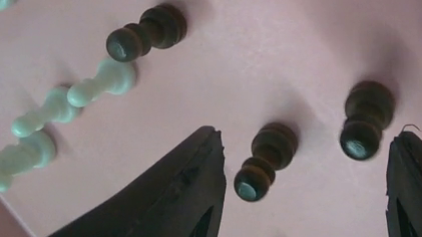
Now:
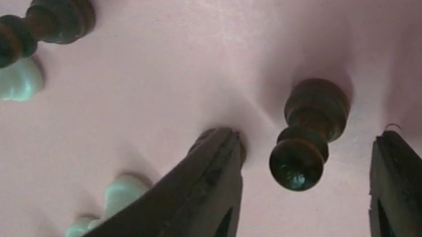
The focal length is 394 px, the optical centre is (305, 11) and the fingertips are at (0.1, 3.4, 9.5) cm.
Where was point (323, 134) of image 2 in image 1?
[379, 121]
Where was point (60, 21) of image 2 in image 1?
[165, 30]
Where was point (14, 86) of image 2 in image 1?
[117, 82]
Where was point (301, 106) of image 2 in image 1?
[361, 101]
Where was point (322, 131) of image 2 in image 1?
[378, 119]
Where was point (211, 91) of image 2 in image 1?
[274, 91]
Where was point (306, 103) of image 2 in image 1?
[364, 99]
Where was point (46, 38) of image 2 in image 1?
[154, 43]
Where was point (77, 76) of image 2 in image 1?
[165, 76]
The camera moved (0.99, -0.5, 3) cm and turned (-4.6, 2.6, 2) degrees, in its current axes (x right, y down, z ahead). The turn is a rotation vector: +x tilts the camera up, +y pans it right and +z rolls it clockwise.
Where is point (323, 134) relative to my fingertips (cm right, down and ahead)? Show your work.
Match in image 1: (379, 121)
Lens distortion: small
Corrected for the turn = (379, 121) rotated by (4.6, -2.6, -2) degrees = (363, 85)
Disparity in y = 85 − 134 = -49 px
Pixels from centre = 85 − 11 = 74 px
Depth = (focal length × move down − pixels from centre × move ahead) / disparity = (394 × (-0.5) − 74 × 3) / (-49) = (-197 − 222) / (-49) = -419 / (-49) = 8.6 cm
Right of the camera = (x − centre x) × depth / focal length = (323 − 305) × 8.6 / 394 = 0.4 cm
Down from the camera = (y − centre y) × depth / focal length = (134 − 11) × 8.6 / 394 = 2.7 cm
Offset = (right, down, depth) − fingertips = (0.4, 2.7, 8.6) − (0.1, 3.4, 9.5) = (0.3, -0.7, -0.9) cm
Is that point where the fingertips would close? maybe
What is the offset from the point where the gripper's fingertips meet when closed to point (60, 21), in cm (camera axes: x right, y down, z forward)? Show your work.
Match in image 1: (165, 30)
Lens distortion: small
Corrected for the turn = (165, 30) rotated by (4.6, -2.6, -2) degrees = (145, 4)
Disparity in x = 145 − 60 = 85 px
Pixels from centre = 145 − 305 = -160 px
Depth = (focal length × move right − pixels from centre × move ahead) / disparity = (394 × 0.99 − (-160) × 3) / 85 = (390.06 − (-480)) / 85 = 870.06 / 85 = 10.2 cm
Right of the camera = (x − centre x) × depth / focal length = (60 − 305) × 10.2 / 394 = -6.3 cm
Down from the camera = (y − centre y) × depth / focal length = (21 − 11) × 10.2 / 394 = 0.3 cm
Offset = (right, down, depth) − fingertips = (-6.3, 0.3, 10.2) − (0.1, 3.4, 9.5) = (-6.4, -3.1, 0.7) cm
Is that point where the fingertips would close? no
